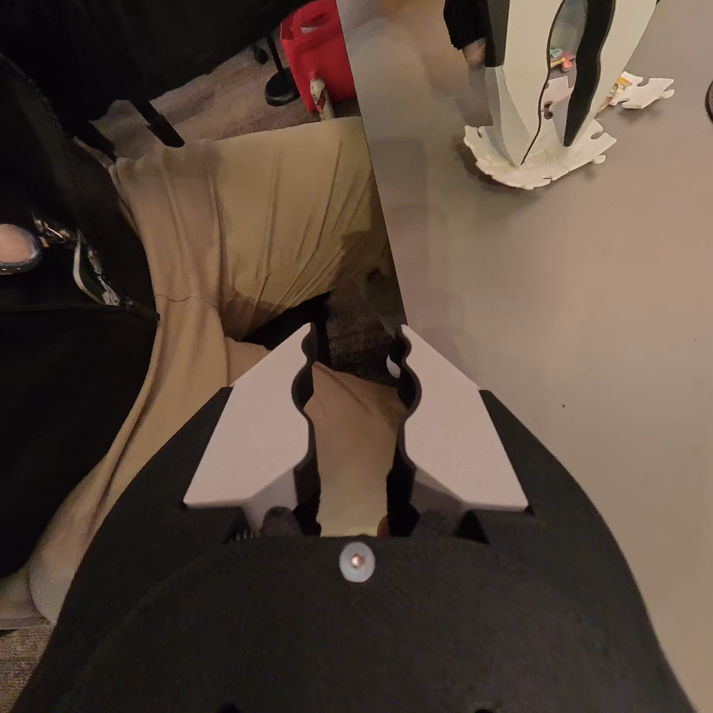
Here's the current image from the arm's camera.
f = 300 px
Which lies at the greater depth: the surface at (391, 454) or the surface at (169, 105)?

Ranking the surface at (391, 454) and the surface at (169, 105) by depth, the farther comes out as the surface at (169, 105).

Which lies at the greater depth: the surface at (497, 29) or the surface at (614, 225)?

Ranking the surface at (497, 29) and the surface at (614, 225) by depth, the farther comes out as the surface at (614, 225).

Which lies at the greater depth: the surface at (560, 440) or the surface at (393, 667)?

Ranking the surface at (560, 440) and the surface at (393, 667) by depth, the farther comes out as the surface at (560, 440).

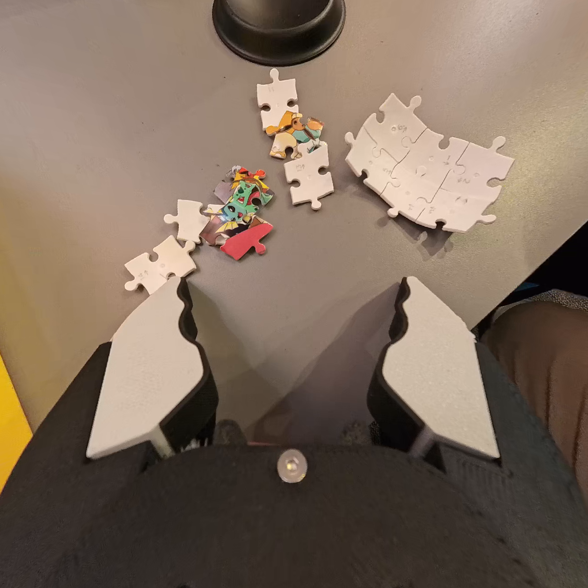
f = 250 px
Which lies at the greater depth: the surface at (126, 6) or the surface at (202, 195)?

Ranking the surface at (126, 6) and the surface at (202, 195) by depth, the farther comes out as the surface at (126, 6).

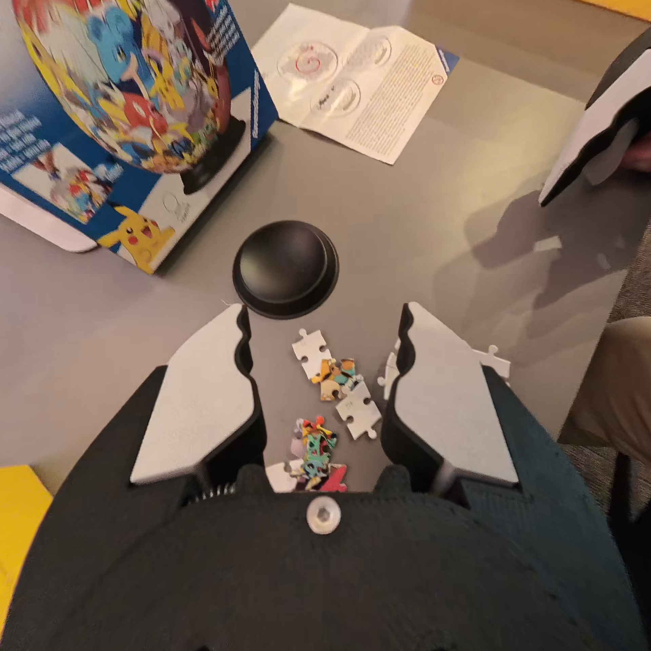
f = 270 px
Which lies at the greater depth: the surface at (632, 534) or the surface at (205, 397)?

Ranking the surface at (632, 534) and the surface at (205, 397) by depth, the farther comes out as the surface at (632, 534).

